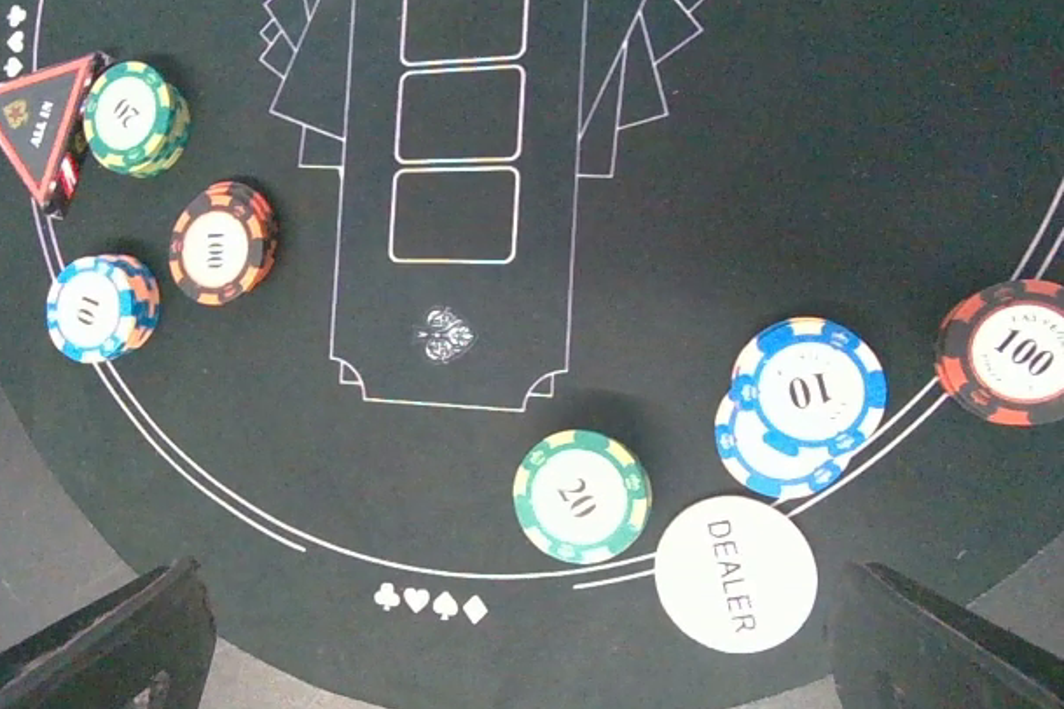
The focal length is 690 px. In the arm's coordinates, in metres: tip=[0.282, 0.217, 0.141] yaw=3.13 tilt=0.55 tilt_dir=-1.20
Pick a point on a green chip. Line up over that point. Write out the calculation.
Green chip: pixel (580, 486)
Where the gripper would land: (599, 494)
Offset right in the image ≈ -0.005 m
Offset up in the image ≈ 0.002 m
Image right, in the arm's axes = (cos(yaw), sin(yaw)) = (cos(3.13), sin(3.13)) = (-1.000, 0.012)
Image up, in the arm's axes = (-sin(yaw), cos(yaw)) = (-0.012, -1.000)
Move = offset right × image right + offset up × image up = -0.005 × (-1.000, 0.012) + 0.002 × (-0.012, -1.000) = (0.005, -0.002) m
Goal = tip + move = (0.282, 0.217) + (0.005, -0.002) = (0.287, 0.215) m
Length of the move = √(0.005² + (-0.002)²) = 0.005 m
Already lined up (within 0.02 m)? 0.005 < 0.02, so yes
